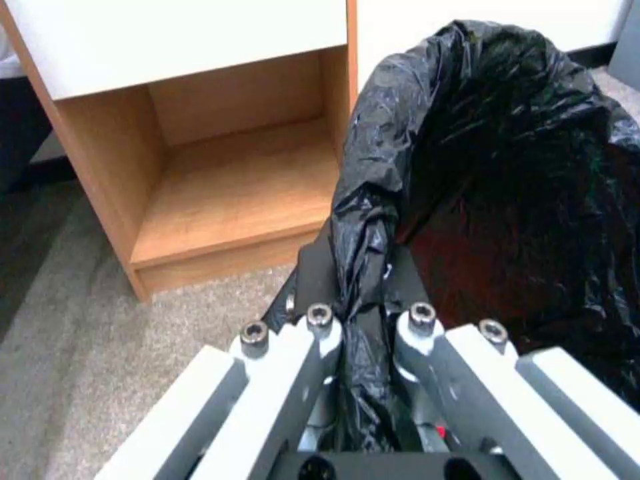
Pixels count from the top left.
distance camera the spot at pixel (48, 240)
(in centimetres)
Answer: Roughly 70.0 cm.
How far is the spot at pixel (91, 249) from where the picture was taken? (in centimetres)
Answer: I'd say 67.0 cm.
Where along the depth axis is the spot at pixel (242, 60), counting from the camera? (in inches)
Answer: 15.9 in from the camera.
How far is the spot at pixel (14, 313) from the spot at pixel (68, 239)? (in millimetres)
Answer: Roughly 153 mm.
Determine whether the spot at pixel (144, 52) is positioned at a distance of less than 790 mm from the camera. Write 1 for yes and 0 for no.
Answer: 1
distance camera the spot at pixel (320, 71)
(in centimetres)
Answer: Roughly 75.0 cm from the viewpoint.
